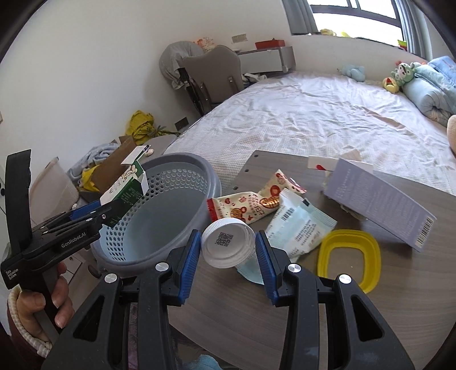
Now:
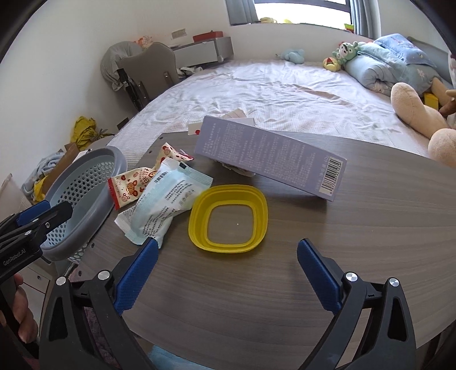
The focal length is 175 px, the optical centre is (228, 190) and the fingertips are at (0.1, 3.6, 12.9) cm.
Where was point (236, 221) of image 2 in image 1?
[350, 263]
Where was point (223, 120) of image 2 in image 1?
[356, 167]
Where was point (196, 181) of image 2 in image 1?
[319, 221]
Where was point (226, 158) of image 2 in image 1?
[355, 206]
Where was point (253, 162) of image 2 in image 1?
[376, 213]
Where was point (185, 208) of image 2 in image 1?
[311, 250]
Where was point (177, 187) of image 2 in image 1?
[306, 229]
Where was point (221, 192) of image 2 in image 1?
[341, 235]
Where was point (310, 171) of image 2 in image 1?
[413, 227]
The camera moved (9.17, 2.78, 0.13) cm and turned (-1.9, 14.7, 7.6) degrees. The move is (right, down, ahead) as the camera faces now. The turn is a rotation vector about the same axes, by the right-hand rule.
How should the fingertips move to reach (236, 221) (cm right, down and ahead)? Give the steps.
Same point in image 1: (350, 263)
Lens distortion: too large to triangulate
Depth by eye ≈ 17.3 cm
Right of the camera = (x − centre x) × depth / focal length = (236 − 228) × 17.3 / 175 = 0.8 cm
Down from the camera = (y − centre y) × depth / focal length = (221 − 190) × 17.3 / 175 = 3.1 cm
From the fingertips = (right, down, depth) − fingertips = (0.8, 3.1, 17.3) − (0.1, 3.6, 12.9) = (0.7, -0.5, 4.4) cm
If I closed now, would that point be between the fingertips? no
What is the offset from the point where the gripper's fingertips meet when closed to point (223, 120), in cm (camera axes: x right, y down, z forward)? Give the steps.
Same point in image 1: (356, 167)
Lens distortion: too large to triangulate
Depth by eye ≈ 16.6 cm
Right of the camera ≈ -0.5 cm
Down from the camera ≈ -7.0 cm
From the fingertips = (right, down, depth) − fingertips = (-0.5, -7.0, 16.6) − (0.1, 3.6, 12.9) = (-0.6, -10.6, 3.7) cm
If I closed now, would that point be between the fingertips? no
